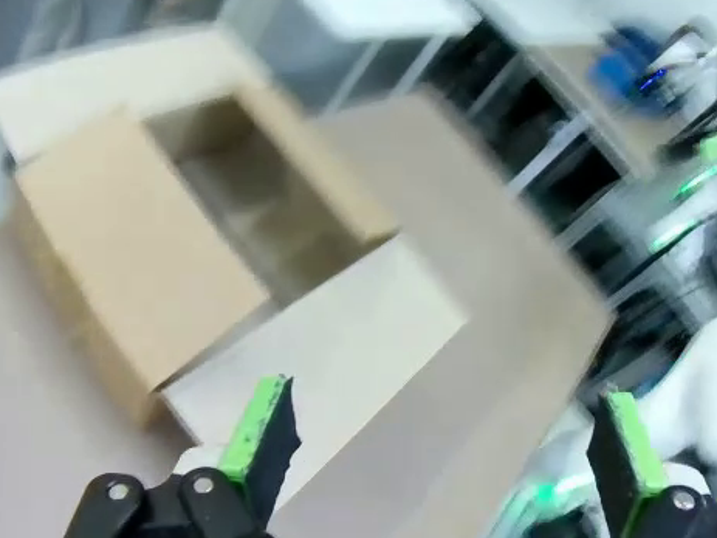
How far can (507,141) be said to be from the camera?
2.818 meters

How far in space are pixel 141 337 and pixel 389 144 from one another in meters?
0.603

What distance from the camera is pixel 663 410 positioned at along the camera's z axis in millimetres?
730

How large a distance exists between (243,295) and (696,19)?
2.939 metres

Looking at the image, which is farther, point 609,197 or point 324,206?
point 609,197

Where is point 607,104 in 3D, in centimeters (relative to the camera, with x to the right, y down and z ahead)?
(79.5, -52.9, 162.9)

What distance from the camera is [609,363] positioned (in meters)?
2.086

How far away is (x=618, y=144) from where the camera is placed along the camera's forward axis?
1.524m

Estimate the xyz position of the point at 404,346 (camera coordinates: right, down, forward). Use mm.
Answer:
(47, 79, 566)

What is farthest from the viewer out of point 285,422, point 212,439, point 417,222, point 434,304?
point 417,222

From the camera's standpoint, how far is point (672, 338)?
5.803ft

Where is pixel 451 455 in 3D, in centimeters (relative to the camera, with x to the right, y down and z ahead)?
(11.0, 22.5, 64.9)

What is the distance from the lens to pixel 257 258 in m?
0.660

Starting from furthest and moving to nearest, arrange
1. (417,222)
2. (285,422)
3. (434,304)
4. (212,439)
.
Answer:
(417,222) → (434,304) → (212,439) → (285,422)

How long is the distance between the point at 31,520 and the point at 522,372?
656mm

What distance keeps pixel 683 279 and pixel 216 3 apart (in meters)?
2.180

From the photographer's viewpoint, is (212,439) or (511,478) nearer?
(212,439)

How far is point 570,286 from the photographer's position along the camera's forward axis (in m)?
0.967

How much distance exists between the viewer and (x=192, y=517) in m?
0.087

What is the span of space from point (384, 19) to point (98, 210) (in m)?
0.940

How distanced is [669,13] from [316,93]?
1940 mm

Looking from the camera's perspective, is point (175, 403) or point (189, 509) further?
point (175, 403)

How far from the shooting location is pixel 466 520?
0.605m
